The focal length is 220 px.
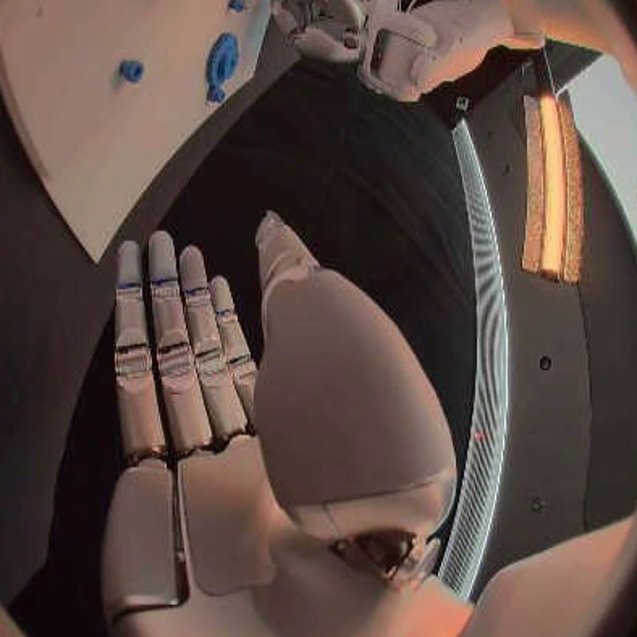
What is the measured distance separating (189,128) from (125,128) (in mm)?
132

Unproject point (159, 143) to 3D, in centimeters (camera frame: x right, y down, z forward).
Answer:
(-17.4, -15.8, 16.8)

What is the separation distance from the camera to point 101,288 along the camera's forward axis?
17.8cm

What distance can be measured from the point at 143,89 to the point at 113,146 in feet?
0.154

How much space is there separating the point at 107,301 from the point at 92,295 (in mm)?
42

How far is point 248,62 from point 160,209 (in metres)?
0.248

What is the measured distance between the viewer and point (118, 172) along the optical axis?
127 millimetres

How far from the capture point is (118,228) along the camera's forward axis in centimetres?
17.4

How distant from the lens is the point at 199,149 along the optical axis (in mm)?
291

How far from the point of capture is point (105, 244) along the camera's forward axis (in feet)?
0.499

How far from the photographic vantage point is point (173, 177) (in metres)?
0.252

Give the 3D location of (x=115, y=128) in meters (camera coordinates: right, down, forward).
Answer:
(-0.158, -0.122, 0.096)

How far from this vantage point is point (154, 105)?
127 mm

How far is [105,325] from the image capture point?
21.4 cm

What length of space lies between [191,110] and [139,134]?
0.096m

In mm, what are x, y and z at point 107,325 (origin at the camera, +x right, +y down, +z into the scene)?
(-298, 13, 216)

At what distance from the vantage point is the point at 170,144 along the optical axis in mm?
191

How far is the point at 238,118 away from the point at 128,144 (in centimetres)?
35.2
